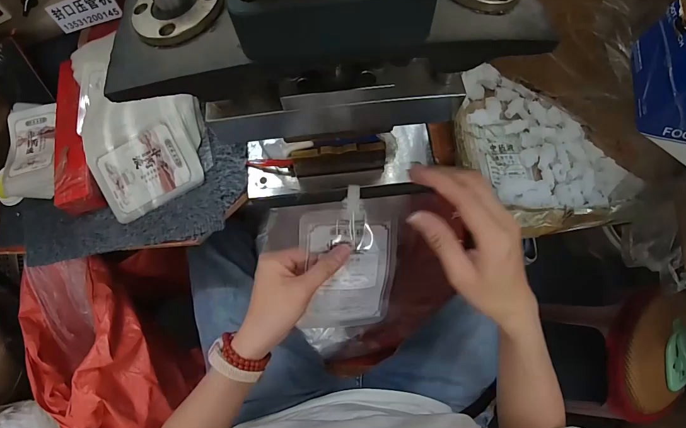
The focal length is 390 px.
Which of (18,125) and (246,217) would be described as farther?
(246,217)

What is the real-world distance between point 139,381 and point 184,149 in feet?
1.35

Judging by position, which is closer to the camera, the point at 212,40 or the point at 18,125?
the point at 212,40

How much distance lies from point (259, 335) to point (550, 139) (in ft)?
1.29

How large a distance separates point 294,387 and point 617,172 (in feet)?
1.68

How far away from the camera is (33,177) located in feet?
1.32

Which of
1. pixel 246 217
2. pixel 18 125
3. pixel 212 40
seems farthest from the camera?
pixel 246 217

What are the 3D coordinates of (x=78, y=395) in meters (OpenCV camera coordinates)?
(-0.405, 0.303, 0.461)

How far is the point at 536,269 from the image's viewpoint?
1101mm

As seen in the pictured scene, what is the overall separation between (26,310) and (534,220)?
2.911ft

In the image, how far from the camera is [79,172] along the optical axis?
0.40 meters

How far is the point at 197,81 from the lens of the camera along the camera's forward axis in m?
0.18

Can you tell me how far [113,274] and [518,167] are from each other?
642 millimetres

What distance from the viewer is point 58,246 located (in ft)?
1.38

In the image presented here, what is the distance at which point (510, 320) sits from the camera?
0.28m

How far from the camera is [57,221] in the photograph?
17.02 inches

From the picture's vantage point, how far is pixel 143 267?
26.61 inches

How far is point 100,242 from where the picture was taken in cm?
42.6

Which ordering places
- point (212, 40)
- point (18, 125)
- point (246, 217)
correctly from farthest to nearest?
point (246, 217) → point (18, 125) → point (212, 40)

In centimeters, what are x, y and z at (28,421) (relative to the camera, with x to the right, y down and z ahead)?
(-66.8, 49.1, 55.5)

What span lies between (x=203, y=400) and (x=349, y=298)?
181mm

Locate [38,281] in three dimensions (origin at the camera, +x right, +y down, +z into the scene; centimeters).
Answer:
(-59.3, 15.1, 58.7)
